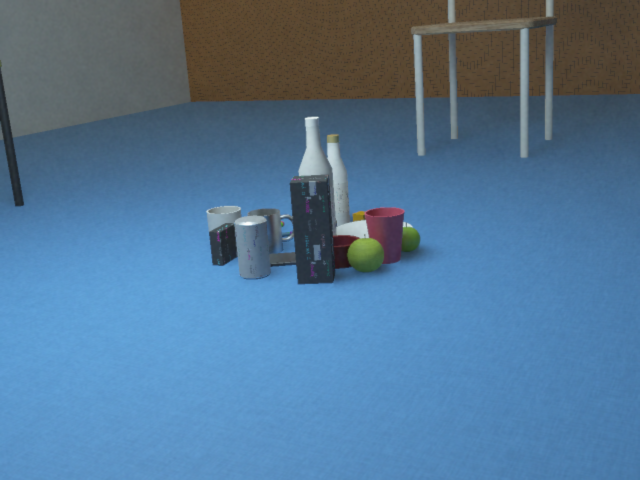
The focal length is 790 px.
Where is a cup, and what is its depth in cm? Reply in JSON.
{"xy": [386, 231], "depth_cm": 165.4}
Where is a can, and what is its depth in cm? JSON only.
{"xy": [252, 247], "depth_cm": 161.9}
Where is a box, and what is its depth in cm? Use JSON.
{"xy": [223, 244], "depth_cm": 174.6}
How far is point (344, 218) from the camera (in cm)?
198.8
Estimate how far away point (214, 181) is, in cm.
271.2
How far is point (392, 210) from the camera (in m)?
1.72
